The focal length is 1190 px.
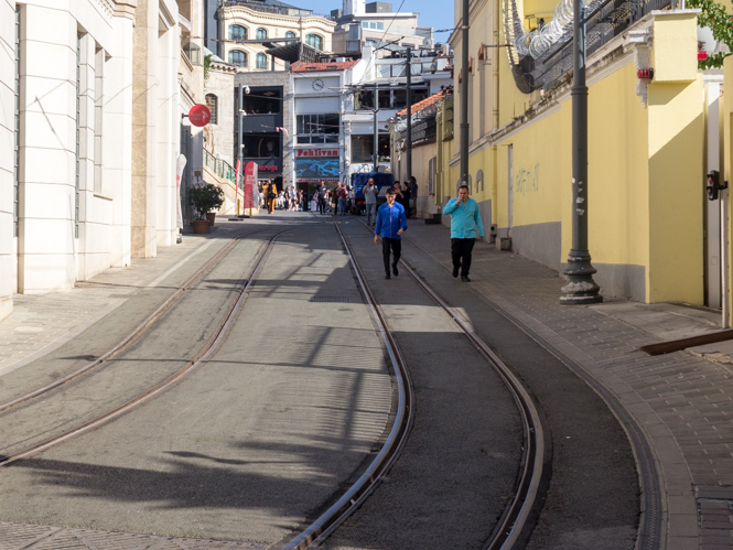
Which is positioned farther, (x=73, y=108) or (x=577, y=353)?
(x=73, y=108)

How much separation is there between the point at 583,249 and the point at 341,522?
38.5 feet

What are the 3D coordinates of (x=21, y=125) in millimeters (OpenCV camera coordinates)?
(-5333, -2311, 17992)

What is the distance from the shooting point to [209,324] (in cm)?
1552

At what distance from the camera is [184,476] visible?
7539mm

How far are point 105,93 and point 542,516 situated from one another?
18442mm

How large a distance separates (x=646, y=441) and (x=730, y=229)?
5787 millimetres

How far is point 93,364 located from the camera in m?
12.4

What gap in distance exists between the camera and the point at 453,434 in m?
9.09

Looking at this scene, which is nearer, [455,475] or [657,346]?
[455,475]

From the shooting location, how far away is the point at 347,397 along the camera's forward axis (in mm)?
10523

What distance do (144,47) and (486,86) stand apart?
15488 mm

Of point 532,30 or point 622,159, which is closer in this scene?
point 622,159

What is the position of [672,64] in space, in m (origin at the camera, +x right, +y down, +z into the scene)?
(4.05, -2.79, 15.97)

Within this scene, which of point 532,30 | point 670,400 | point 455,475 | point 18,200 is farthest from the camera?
point 532,30

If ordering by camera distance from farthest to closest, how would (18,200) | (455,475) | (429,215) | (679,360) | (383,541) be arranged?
(429,215)
(18,200)
(679,360)
(455,475)
(383,541)

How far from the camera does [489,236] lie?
110 feet

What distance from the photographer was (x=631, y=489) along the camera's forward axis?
7530 mm

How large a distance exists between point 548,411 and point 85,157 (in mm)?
13162

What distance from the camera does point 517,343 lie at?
1422 cm

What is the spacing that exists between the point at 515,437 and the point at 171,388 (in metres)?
3.46

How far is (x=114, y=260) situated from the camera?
24.3 metres

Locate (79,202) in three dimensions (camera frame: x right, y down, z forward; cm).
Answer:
(-515, -130, 2108)
